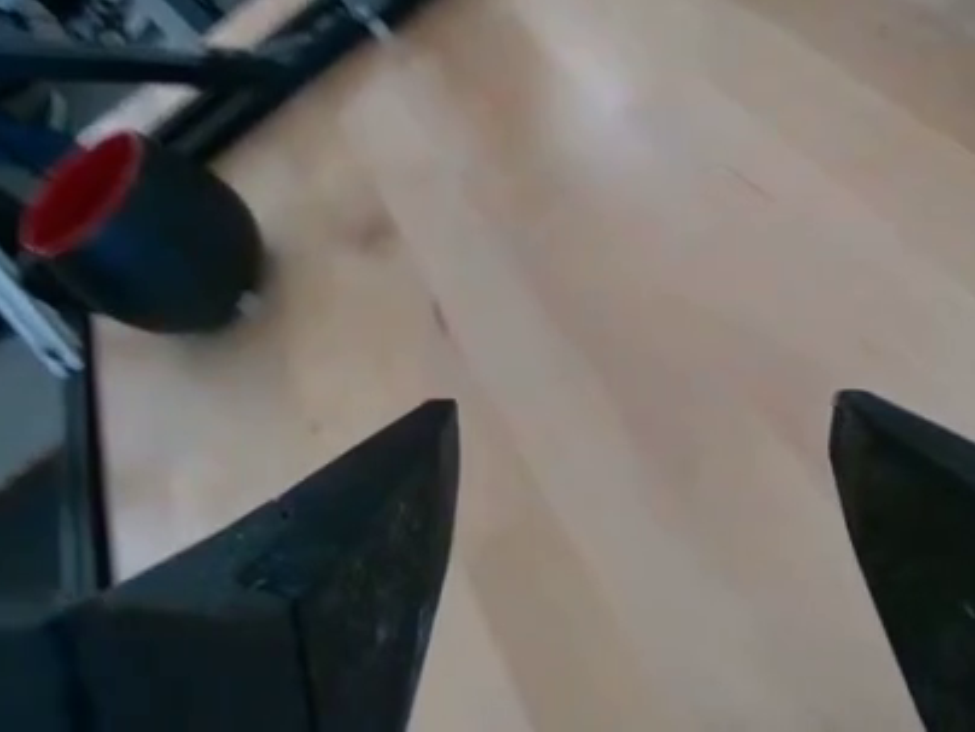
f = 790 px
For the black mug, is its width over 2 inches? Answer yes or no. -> yes
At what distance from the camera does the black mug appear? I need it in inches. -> approx. 16.5 inches
